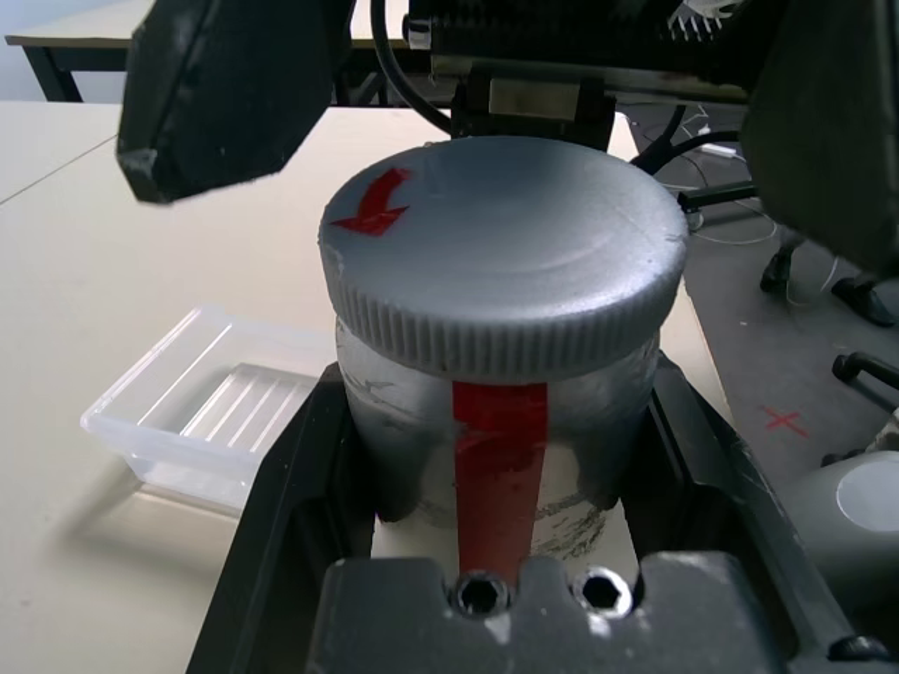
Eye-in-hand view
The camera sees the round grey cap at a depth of seven centimetres.
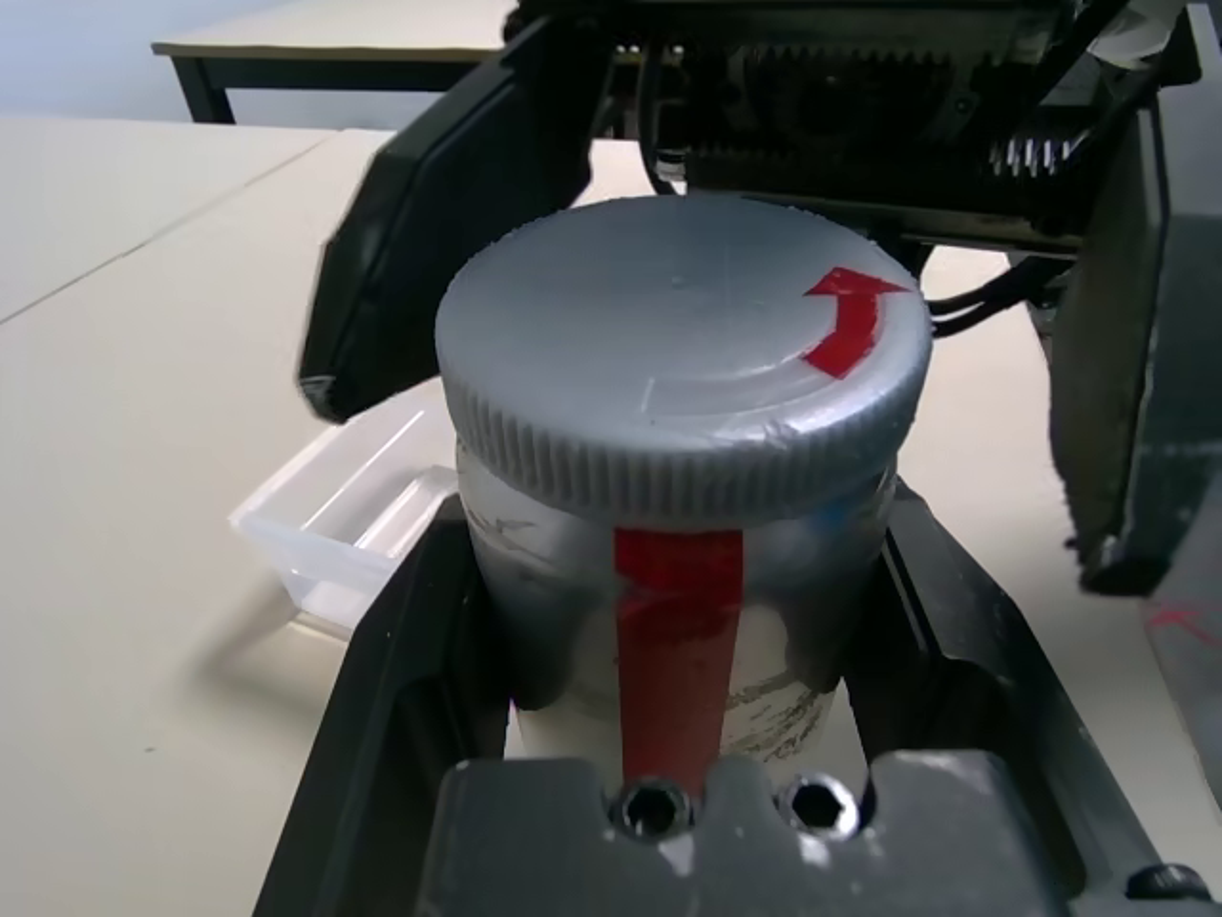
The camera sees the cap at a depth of seven centimetres.
